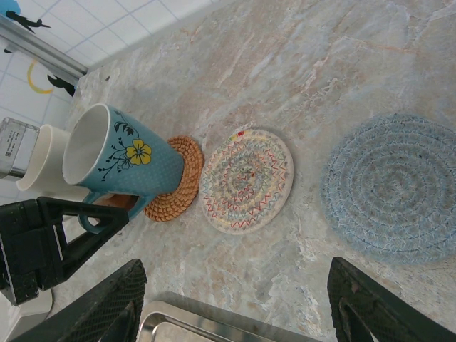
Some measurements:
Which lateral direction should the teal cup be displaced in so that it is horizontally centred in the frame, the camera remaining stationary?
right
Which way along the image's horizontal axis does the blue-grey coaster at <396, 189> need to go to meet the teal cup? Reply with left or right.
left
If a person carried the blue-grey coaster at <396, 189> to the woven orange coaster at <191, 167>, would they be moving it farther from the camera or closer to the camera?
farther
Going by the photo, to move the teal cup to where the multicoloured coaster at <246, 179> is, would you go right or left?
right
